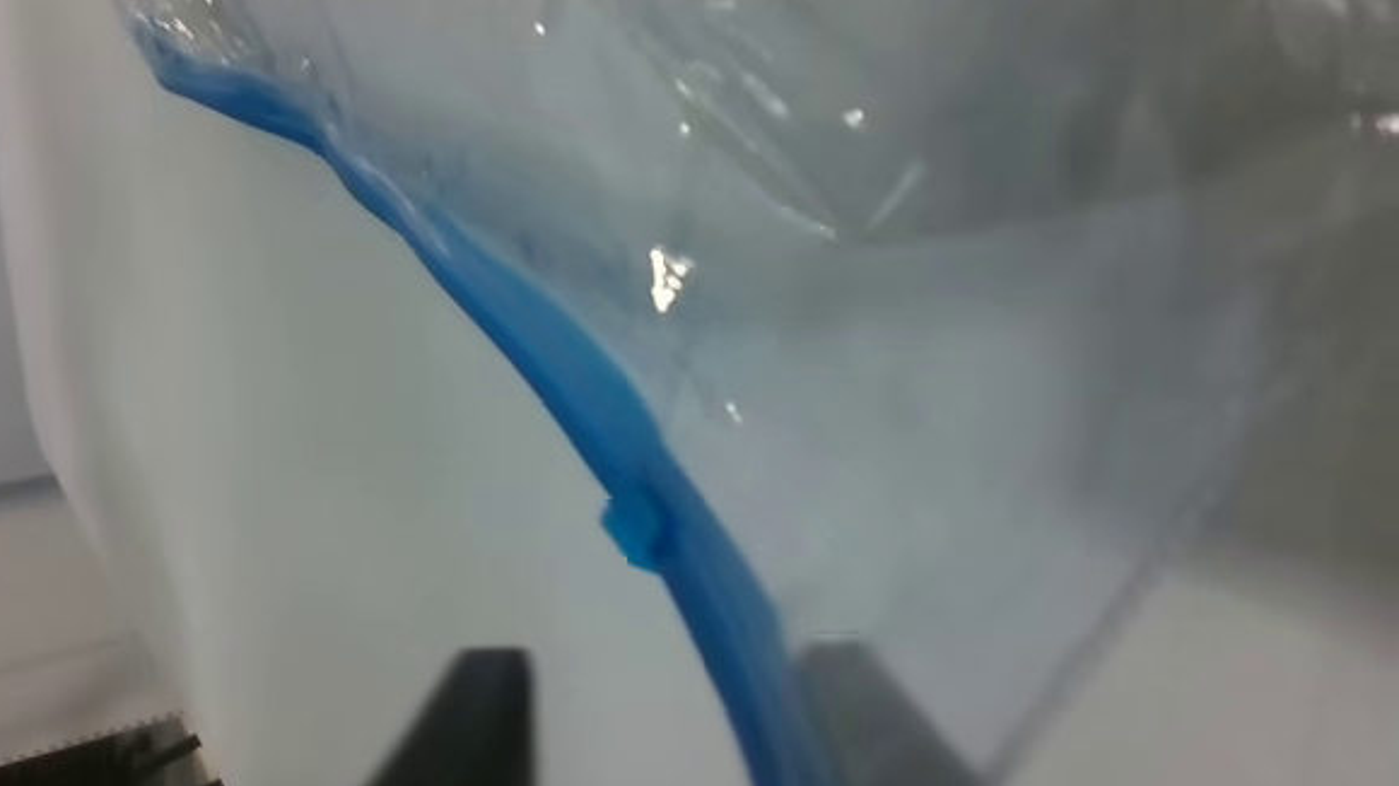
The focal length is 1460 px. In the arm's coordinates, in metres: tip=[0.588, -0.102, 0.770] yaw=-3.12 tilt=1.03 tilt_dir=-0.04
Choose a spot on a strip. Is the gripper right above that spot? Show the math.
Strip: pixel (555, 411)
Spot straight below the gripper: (1055, 592)
Error right in the image ≈ -0.098 m
Error up in the image ≈ -0.014 m (as if seen from straight overhead; perspective puts the point's pixel above the landing spot)
Image right, in the arm's axes = (cos(yaw), sin(yaw)) = (cos(-3.12), sin(-3.12)) = (-1.000, -0.022)
Image up, in the arm's axes = (-sin(yaw), cos(yaw)) = (0.022, -1.000)
Move = error right * image right + error up * image up = -0.098 * (-1.000, -0.022) + (-0.014) * (0.022, -1.000) = (0.098, 0.016) m
Goal = tip + move = (0.588, -0.102) + (0.098, 0.016) = (0.686, -0.086) m
Distance to move = sqrt(0.098^2 + 0.016^2) = 0.099 m
Lined up (within 0.02 m)? 0.099 >= 0.02, so no
